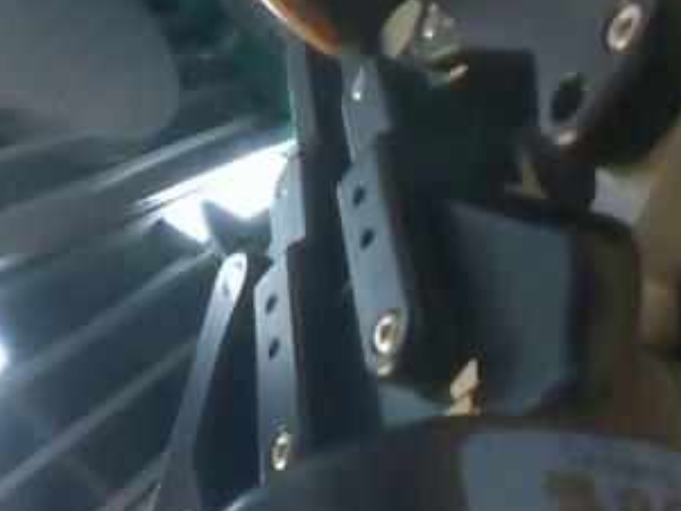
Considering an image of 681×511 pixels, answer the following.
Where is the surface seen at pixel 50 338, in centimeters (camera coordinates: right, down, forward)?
(-67.2, 19.4, 315.7)

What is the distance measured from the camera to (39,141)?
3.61m

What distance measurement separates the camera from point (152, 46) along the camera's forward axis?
454.2 cm

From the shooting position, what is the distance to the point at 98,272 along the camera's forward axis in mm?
3480

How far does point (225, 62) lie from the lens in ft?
16.54

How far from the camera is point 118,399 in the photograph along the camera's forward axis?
314.6 centimetres

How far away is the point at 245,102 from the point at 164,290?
1.49m

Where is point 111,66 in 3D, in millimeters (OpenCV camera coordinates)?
(-705, -586, 4203)

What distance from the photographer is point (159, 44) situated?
4.60 m

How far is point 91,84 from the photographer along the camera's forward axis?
401.6 cm

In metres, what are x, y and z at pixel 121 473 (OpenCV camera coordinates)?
(-0.479, 0.479, 2.989)

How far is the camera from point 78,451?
293.3 centimetres

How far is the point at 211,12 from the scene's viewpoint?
196.70 inches
